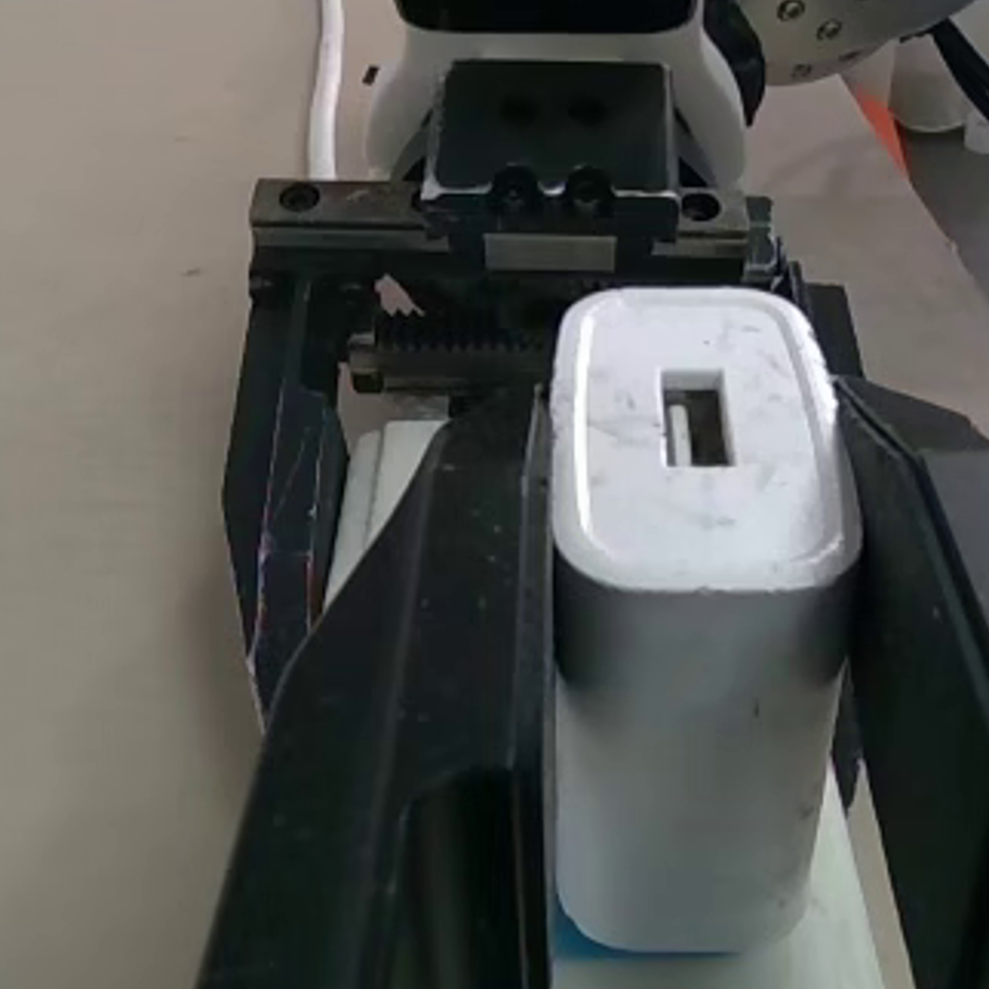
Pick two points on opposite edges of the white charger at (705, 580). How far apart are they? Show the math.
Physical size ≈ 5.8 cm
Opposite edges: (701, 287), (712, 953)
Apparent size = sqrt((712 - 701)^2 + (953 - 287)^2) = 666 px
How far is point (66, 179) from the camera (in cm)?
30.6
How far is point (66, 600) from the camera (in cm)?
19.1
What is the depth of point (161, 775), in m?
0.16
